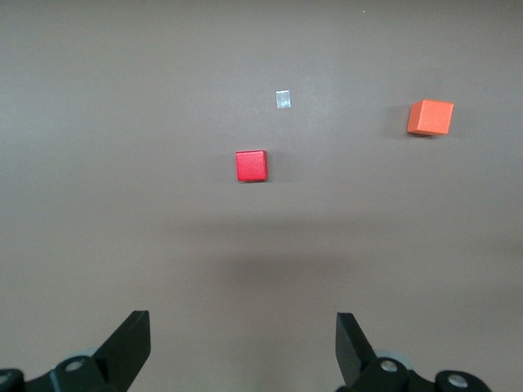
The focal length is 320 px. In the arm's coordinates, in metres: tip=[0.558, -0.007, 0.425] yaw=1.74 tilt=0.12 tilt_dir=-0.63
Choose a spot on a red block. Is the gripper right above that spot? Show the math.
Red block: pixel (251, 162)
Spot straight below the gripper: (277, 194)
Offset right in the picture: about -0.042 m
Offset up in the picture: about 0.060 m
Picture right, in the arm's axes = (cos(yaw), sin(yaw)) = (cos(1.74), sin(1.74)) = (-0.168, 0.986)
Picture up, in the arm's axes = (-sin(yaw), cos(yaw)) = (-0.986, -0.168)
Move = offset right * picture right + offset up * picture up = -0.042 * (-0.168, 0.986) + 0.060 * (-0.986, -0.168) = (-0.052, -0.051) m
New position = tip + move = (0.558, -0.007) + (-0.052, -0.051) = (0.506, -0.058) m
Distance to move = sqrt((-0.052)^2 + (-0.051)^2) = 0.073 m
Lined up (within 0.02 m)? 0.073 >= 0.02, so no
